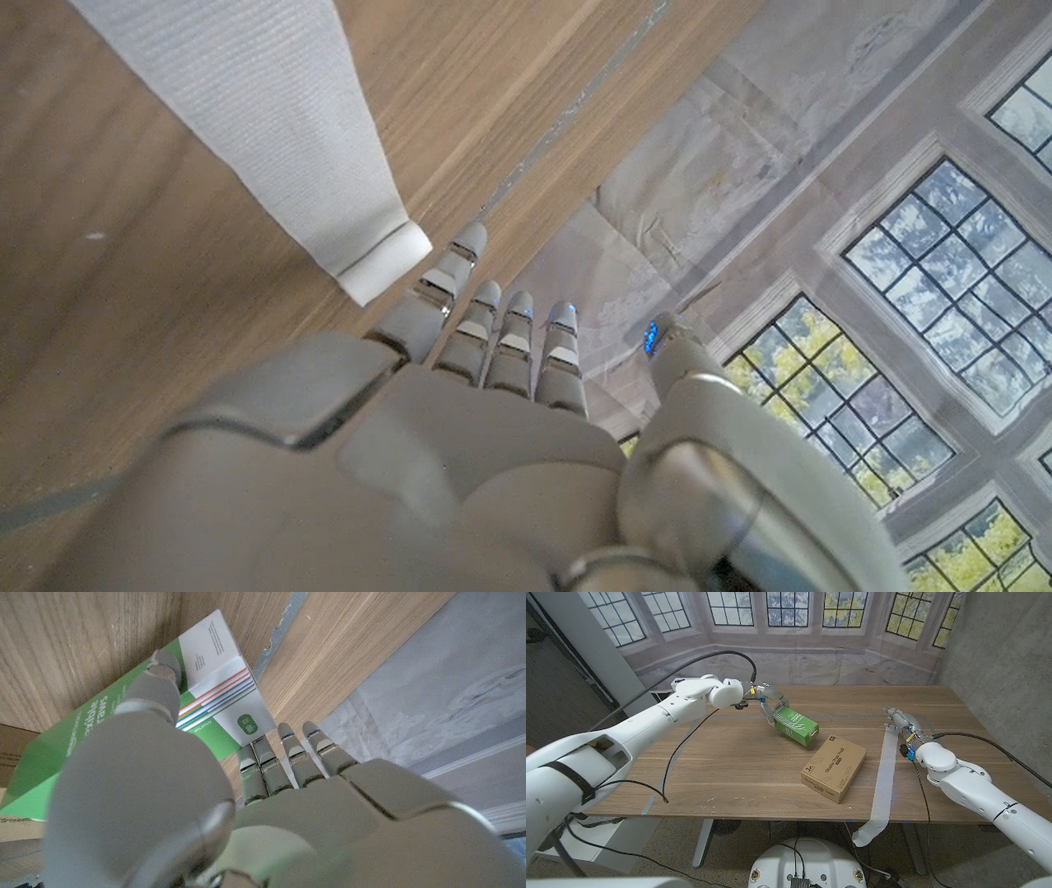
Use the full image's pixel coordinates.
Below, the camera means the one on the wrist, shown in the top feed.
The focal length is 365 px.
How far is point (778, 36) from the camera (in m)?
0.520
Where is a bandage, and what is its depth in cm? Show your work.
Location: (264, 99)
Edges: (218, 155), (344, 35)
Size in the image = √((344 - 218)² + (155 - 35)²) = 174 px
Real size ≈ 5.4 cm
Depth = focal length × real size / size in the image = 365 × 5.4 / 174 = 11.3 cm
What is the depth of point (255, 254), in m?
0.155
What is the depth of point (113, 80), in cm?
8.7
